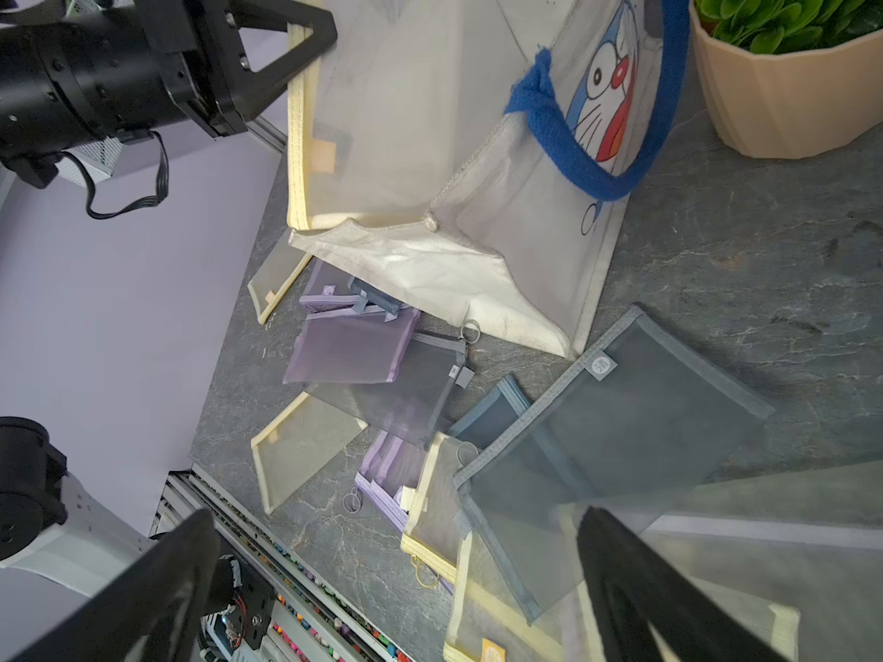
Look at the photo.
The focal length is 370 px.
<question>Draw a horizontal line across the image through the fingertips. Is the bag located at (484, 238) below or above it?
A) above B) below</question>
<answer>A)</answer>
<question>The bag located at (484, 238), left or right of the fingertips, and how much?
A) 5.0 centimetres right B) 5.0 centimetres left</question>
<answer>A)</answer>
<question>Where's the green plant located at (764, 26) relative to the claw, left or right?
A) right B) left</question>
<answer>A)</answer>
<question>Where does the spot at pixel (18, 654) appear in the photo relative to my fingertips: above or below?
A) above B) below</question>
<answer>B)</answer>
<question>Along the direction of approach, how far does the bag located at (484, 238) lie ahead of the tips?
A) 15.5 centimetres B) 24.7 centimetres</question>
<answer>A)</answer>
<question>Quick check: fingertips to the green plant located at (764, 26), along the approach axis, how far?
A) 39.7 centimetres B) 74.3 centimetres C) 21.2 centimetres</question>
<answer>C)</answer>
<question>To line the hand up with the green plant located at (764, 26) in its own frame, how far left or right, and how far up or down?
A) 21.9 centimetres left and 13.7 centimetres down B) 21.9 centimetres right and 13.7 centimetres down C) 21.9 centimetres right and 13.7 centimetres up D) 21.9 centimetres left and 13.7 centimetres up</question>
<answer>C)</answer>
